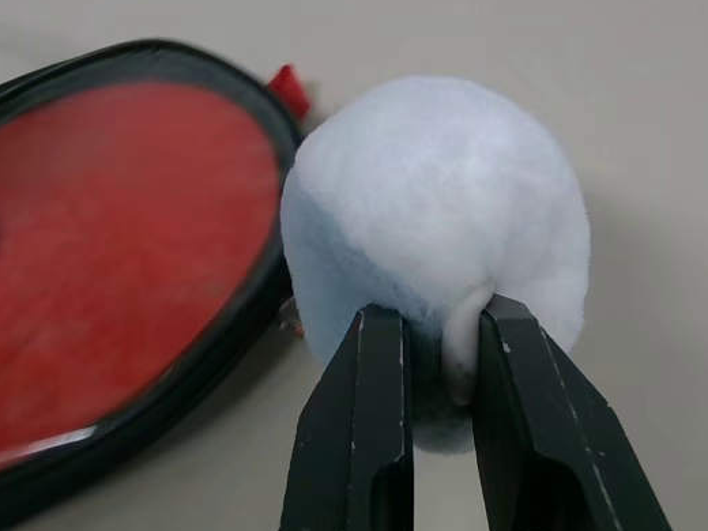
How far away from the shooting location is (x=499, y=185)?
89 mm

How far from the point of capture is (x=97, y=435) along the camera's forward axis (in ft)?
0.536

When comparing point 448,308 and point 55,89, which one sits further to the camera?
point 55,89

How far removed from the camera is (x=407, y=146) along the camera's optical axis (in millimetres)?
92

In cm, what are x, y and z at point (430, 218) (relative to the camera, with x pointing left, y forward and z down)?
(-1.2, 8.5, -0.7)

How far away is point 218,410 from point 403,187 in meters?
0.119

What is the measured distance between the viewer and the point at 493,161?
0.091 metres

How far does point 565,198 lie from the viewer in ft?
0.329

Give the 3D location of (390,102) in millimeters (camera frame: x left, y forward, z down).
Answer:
(-7, 101, -31)

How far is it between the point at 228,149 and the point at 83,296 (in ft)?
0.251

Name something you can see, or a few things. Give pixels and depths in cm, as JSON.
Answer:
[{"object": "white puff", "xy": [436, 230], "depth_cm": 8.4}]

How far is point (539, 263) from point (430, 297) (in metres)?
0.027

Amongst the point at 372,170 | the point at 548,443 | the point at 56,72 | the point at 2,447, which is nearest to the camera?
the point at 548,443

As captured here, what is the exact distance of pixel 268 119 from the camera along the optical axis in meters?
0.218

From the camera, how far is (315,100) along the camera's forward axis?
0.232 meters

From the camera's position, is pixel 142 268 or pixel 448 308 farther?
pixel 142 268

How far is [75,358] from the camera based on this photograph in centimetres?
17.9

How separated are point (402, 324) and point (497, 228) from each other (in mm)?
23
